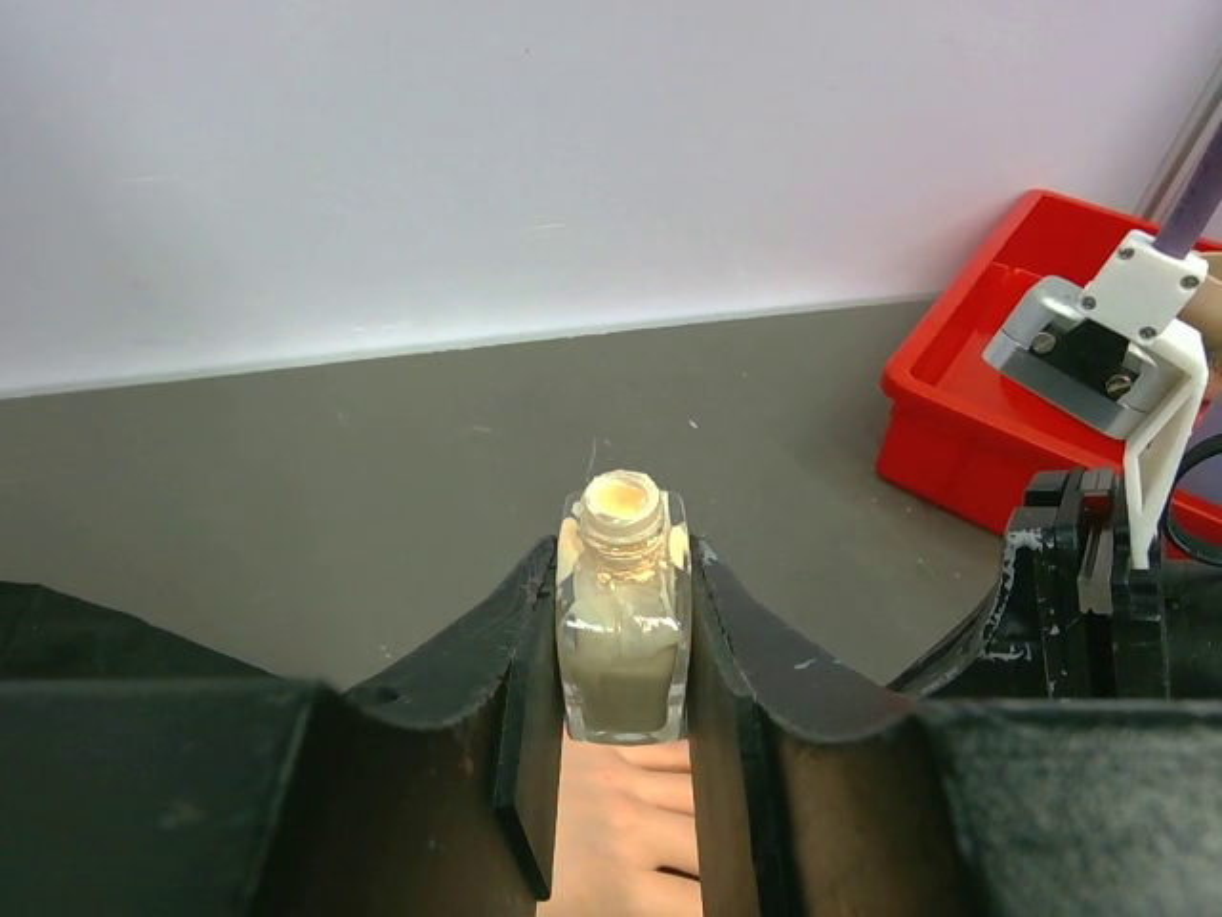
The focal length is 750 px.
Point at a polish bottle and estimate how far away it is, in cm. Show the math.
Location: (623, 650)
Edges: (556, 607), (692, 607)
Apparent size = 692 − 556 = 136 px
True size ≈ 2.0 cm
Depth = focal length × true size ÷ apparent size = 750 × 2.0 ÷ 136 = 11.0 cm
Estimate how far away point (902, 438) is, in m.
0.44
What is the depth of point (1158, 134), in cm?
70.6
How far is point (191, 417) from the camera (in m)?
0.45
